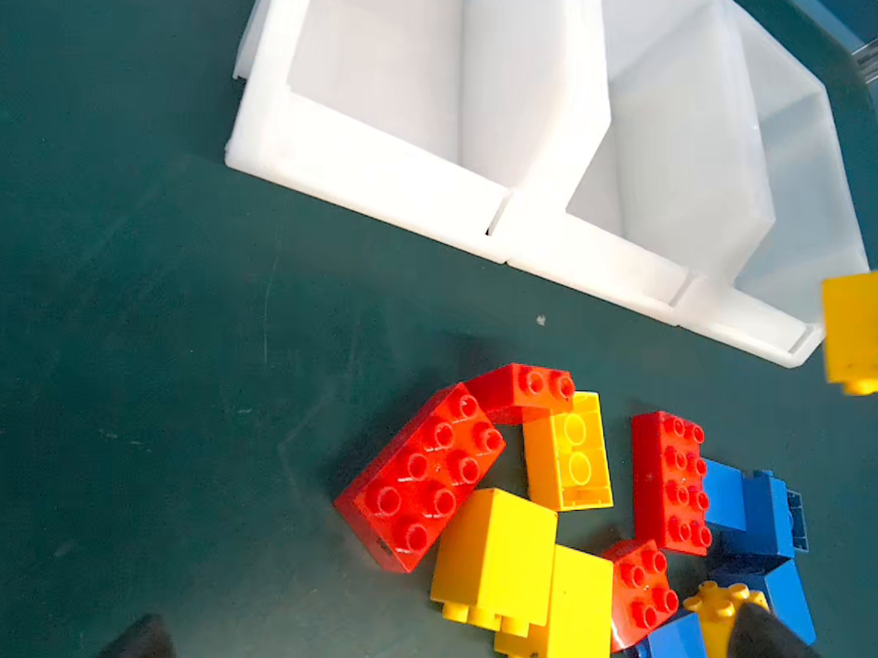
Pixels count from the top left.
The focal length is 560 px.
Left/right direction to push the square yellow brick near (875, 326) to the white containers near (376, 171): left.
In this photo, the way the long red brick near (419, 481) must go, left or right, to reach the square yellow brick near (875, 326) is right.
Vertical direction in the photo, the square yellow brick near (875, 326) to the long red brick near (419, 481): down.
